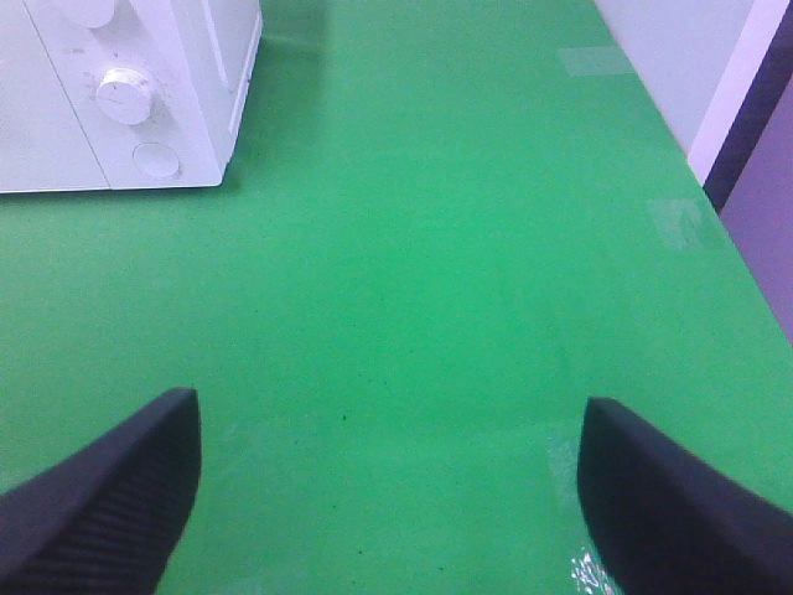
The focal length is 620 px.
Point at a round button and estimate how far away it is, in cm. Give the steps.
Position in the image: (156, 159)
Edge pixels: (134, 160), (177, 160)
Span in the image = 177 - 134 = 43 px
Physical span ≈ 3.4 cm
Distance = focal length · physical span / span in the image = 620 · 3.4 / 43 = 49.0 cm
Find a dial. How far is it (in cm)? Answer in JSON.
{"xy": [128, 94], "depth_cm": 43.3}
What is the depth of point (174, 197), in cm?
53.3
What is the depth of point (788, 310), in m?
1.149
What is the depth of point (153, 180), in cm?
51.0
